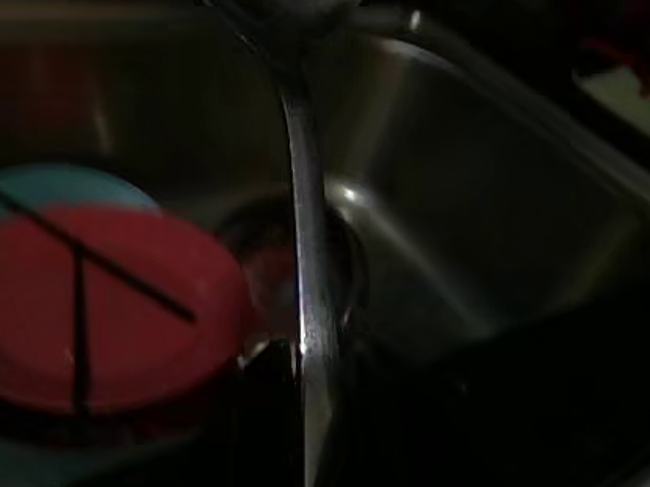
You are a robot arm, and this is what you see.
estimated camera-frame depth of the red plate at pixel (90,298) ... 40.5 centimetres.
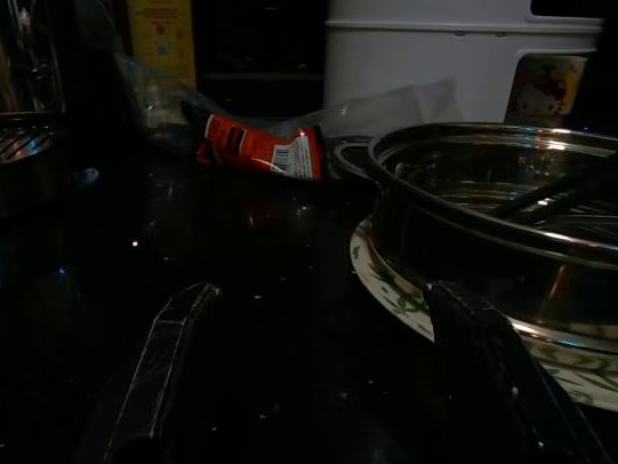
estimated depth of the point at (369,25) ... 38.0 centimetres.
